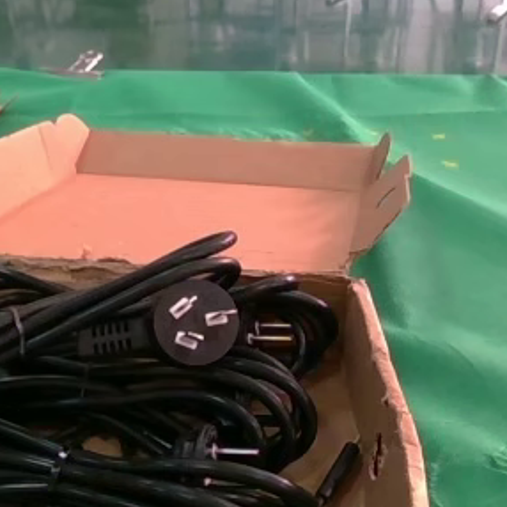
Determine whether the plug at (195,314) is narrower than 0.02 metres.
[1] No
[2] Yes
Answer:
[1] No
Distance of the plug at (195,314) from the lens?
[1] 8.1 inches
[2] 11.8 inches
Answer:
[2] 11.8 inches
